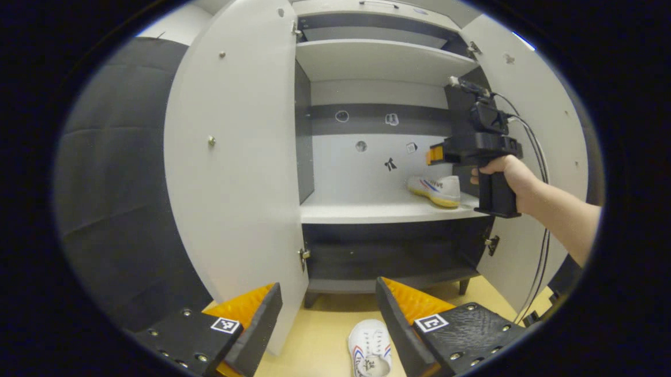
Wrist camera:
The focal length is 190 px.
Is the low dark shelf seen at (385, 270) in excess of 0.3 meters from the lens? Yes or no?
yes

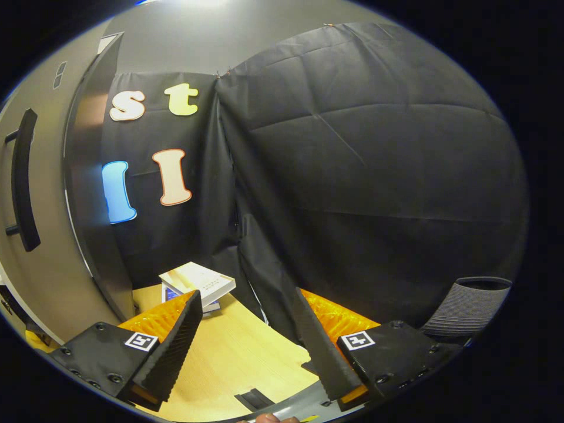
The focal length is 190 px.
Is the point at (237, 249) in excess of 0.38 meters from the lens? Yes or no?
yes

